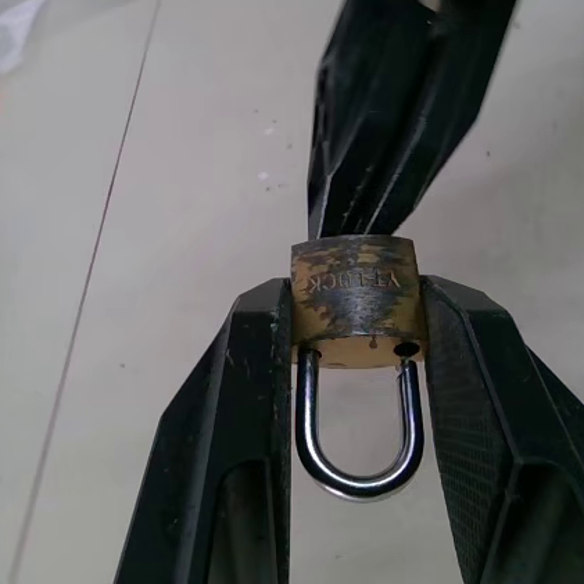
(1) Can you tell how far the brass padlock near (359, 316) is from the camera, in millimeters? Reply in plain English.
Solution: In this image, the depth of the brass padlock near (359, 316) is roughly 91mm.
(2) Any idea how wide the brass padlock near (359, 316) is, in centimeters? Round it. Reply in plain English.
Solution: The brass padlock near (359, 316) is roughly 2cm across.
